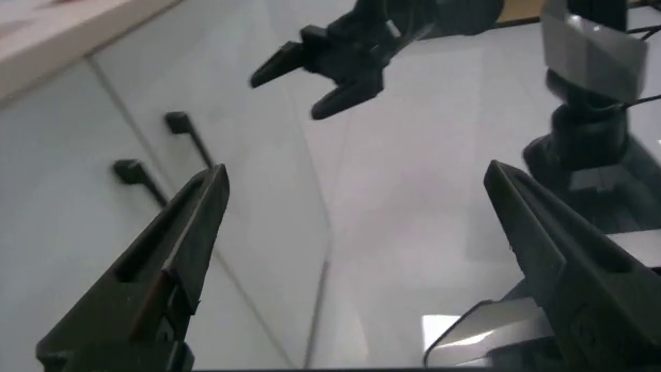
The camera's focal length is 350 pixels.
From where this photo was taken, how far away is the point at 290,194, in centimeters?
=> 73
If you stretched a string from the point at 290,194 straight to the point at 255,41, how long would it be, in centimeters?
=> 30
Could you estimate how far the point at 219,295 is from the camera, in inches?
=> 17
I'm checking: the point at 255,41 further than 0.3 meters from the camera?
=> yes
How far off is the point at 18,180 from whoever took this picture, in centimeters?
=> 22
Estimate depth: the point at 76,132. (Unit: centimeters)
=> 27
